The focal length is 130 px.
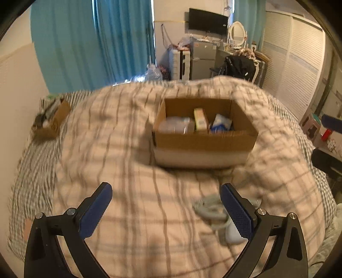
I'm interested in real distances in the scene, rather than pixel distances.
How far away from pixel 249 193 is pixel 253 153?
12.4 cm

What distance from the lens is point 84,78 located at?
1.19 metres

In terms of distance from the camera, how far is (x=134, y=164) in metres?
0.25

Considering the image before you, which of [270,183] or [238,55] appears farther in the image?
[238,55]

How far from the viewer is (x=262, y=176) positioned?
205 millimetres

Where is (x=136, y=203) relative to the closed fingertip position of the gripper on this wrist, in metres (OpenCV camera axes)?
(-0.045, 0.053, 0.057)

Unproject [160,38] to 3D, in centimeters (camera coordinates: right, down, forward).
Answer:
(-9.7, -180.0, 165.4)

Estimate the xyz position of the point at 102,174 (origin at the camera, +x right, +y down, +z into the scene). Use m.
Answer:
(-0.118, 0.052, 0.220)

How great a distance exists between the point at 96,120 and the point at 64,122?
0.797 feet

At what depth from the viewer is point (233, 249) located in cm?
15.3

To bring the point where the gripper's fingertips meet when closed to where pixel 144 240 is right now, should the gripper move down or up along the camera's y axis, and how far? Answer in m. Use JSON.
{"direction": "down", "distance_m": 0.096}

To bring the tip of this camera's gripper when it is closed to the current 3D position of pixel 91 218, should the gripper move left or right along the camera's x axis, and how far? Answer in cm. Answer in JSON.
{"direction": "left", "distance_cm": 4.8}

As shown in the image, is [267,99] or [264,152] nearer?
[264,152]

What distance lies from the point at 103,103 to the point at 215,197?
0.42 m

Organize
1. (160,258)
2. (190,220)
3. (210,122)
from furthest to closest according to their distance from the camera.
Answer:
1. (210,122)
2. (190,220)
3. (160,258)

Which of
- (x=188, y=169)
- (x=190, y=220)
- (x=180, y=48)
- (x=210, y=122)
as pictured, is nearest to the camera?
(x=190, y=220)

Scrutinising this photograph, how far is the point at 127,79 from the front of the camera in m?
2.16

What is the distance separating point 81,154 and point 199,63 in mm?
2094

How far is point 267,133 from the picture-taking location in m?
0.30

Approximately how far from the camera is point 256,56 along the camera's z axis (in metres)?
1.68

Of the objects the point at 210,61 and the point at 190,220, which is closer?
the point at 190,220

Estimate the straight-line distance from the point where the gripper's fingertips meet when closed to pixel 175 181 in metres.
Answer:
0.13

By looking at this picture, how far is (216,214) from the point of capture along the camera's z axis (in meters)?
0.21

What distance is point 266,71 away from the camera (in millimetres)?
1727

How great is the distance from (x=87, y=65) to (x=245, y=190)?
6.230 feet

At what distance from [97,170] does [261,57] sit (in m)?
2.99

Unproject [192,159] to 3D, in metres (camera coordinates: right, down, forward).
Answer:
(0.054, 0.027, 0.267)
